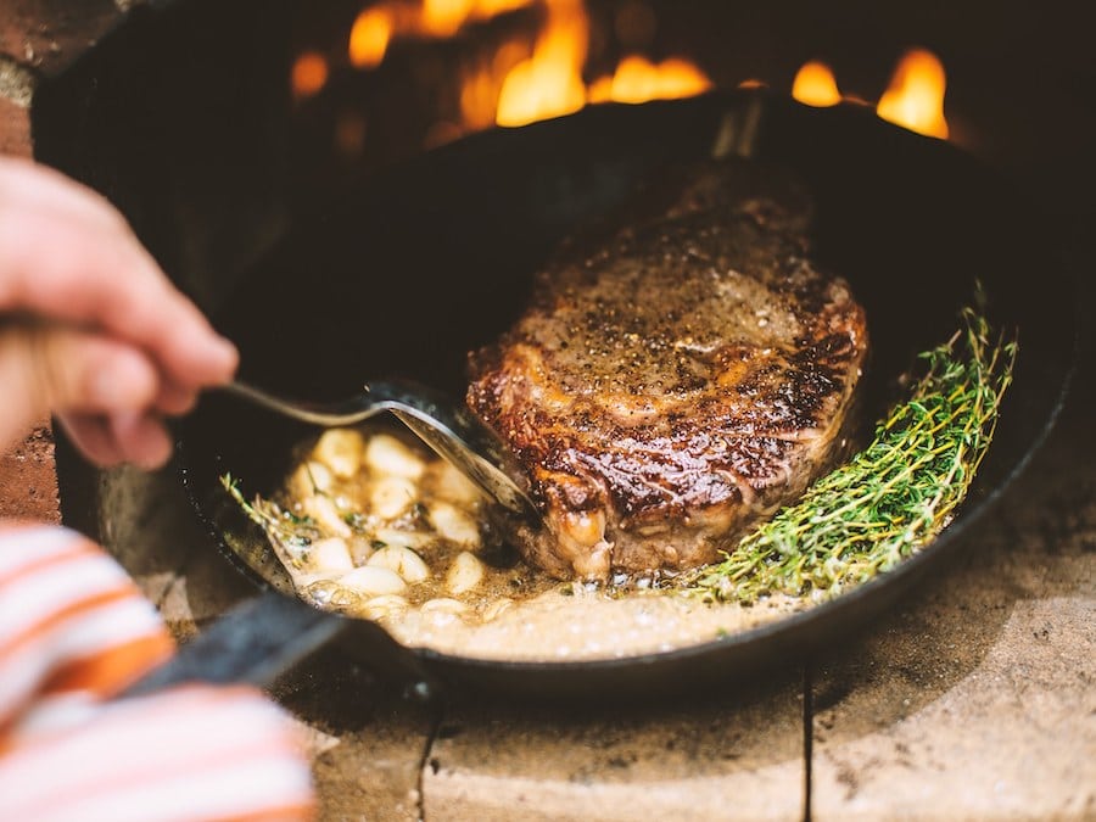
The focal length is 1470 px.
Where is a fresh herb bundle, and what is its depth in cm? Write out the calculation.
Position in the image: (881, 484)
Edge pixels: (742, 603), (1015, 357)
Size in the image = √((1015 − 742)² + (603 − 357)²) = 367 px
Actual size ≈ 10.1 cm
Depth = focal length × actual size / size in the image = 1470 × 10.1 / 367 = 40.5 cm
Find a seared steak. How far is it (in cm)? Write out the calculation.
Position in the image: (676, 376)
Edge pixels: (541, 566), (804, 194)
Size in the image = √((804 − 541)² + (566 − 194)²) = 456 px
Actual size ≈ 13.4 cm
Depth = focal length × actual size / size in the image = 1470 × 13.4 / 456 = 43.2 cm
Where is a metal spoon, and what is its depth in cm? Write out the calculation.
Position in the image: (424, 423)
Edge pixels: (229, 384), (538, 513)
Size in the image = √((538 − 229)² + (513 − 384)²) = 335 px
Actual size ≈ 9.4 cm
Depth = focal length × actual size / size in the image = 1470 × 9.4 / 335 = 41.2 cm
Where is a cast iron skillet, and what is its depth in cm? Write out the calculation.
Position in the image: (503, 227)
Edge pixels: (186, 421), (1063, 269)
Size in the image = √((1063 − 186)² + (421 − 269)²) = 890 px
Actual size ≈ 30.1 cm
Depth = focal length × actual size / size in the image = 1470 × 30.1 / 890 = 49.7 cm
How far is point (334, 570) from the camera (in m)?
0.435
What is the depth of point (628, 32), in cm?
58.4
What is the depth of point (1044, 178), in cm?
52.1
